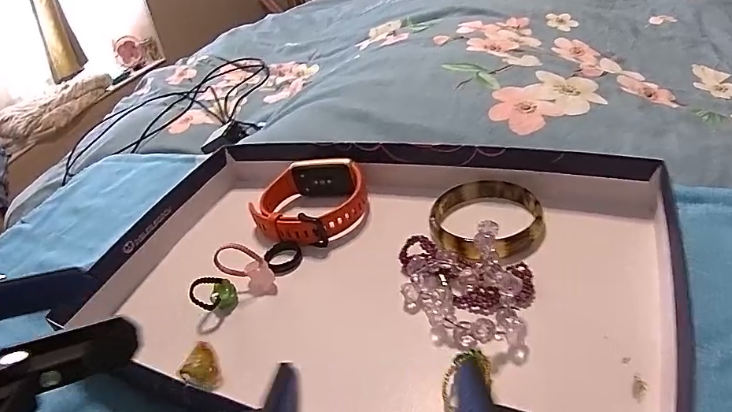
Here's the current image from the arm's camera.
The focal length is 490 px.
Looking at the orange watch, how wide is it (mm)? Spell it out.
Seventy millimetres.
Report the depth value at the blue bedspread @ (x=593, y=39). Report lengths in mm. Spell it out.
Six hundred ninety-four millimetres.
